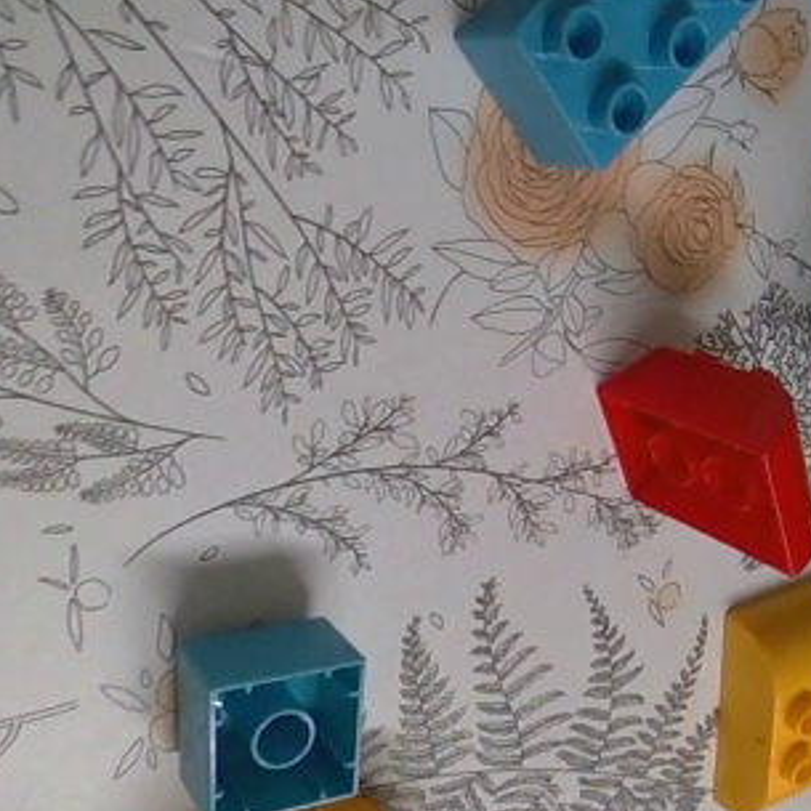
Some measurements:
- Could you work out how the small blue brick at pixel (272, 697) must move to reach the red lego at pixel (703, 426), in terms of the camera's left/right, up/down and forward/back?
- 0.084 m to the right, 0.052 m up, 0.002 m forward
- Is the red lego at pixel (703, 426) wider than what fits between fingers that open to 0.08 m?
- no
